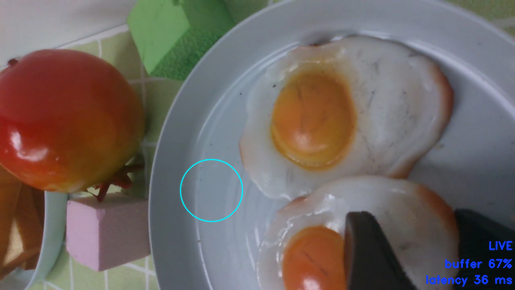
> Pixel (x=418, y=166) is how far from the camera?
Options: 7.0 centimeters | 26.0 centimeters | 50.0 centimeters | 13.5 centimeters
13.5 centimeters
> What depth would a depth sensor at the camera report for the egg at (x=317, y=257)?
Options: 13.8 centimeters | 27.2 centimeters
13.8 centimeters
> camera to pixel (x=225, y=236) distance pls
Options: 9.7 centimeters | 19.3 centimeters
19.3 centimeters
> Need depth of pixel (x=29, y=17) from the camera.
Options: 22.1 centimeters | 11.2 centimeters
22.1 centimeters
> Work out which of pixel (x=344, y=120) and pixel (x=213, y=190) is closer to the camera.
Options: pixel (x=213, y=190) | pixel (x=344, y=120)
pixel (x=344, y=120)
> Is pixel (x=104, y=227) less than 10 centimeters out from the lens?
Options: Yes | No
No
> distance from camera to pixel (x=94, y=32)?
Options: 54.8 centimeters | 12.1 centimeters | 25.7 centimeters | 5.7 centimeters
25.7 centimeters
